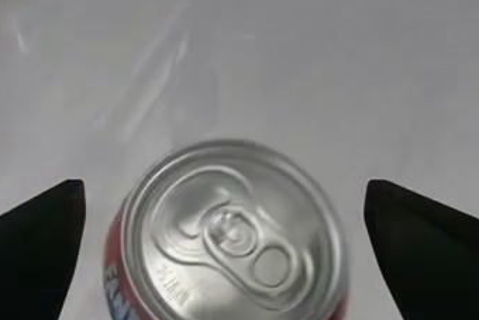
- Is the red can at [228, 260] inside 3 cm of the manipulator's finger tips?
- yes
